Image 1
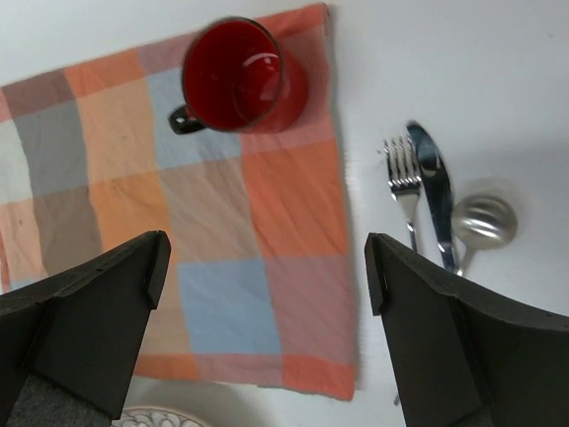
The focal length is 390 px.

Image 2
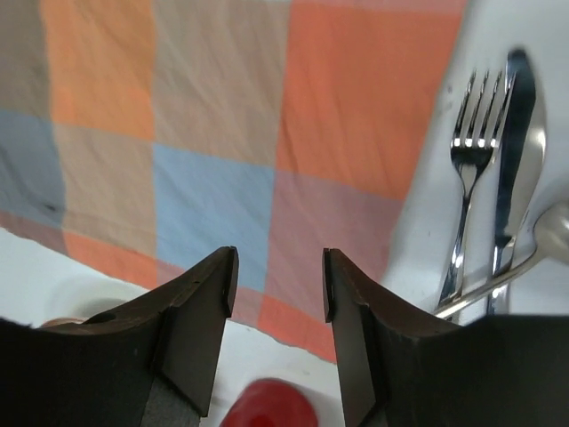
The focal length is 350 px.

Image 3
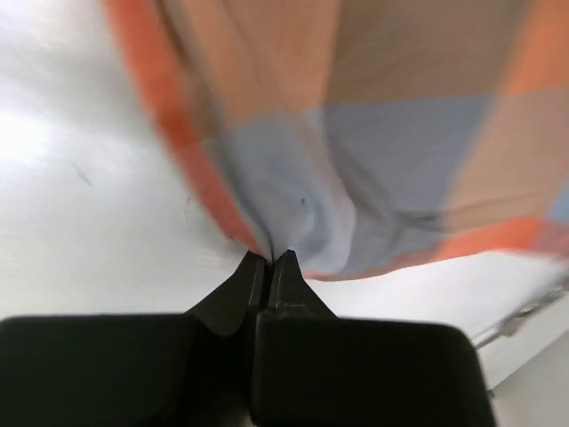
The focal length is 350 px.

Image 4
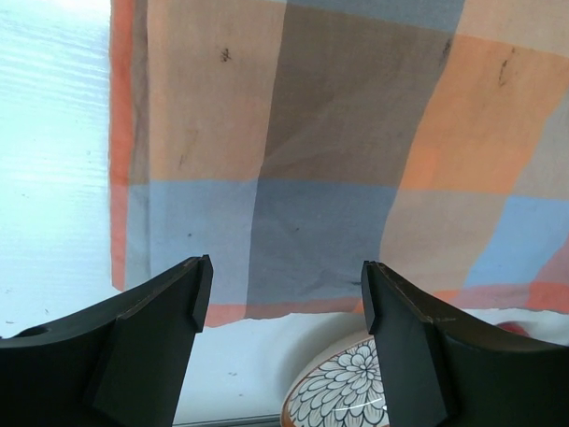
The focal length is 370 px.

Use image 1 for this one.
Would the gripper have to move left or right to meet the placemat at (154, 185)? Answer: left
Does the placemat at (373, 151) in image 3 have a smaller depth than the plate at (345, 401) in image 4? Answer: yes
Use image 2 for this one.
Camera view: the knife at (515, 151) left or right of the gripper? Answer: right
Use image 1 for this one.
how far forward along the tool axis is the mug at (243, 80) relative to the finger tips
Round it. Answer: 10 in
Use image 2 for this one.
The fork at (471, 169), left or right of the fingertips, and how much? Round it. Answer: 5 in to the right
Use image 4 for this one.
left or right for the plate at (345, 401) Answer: right
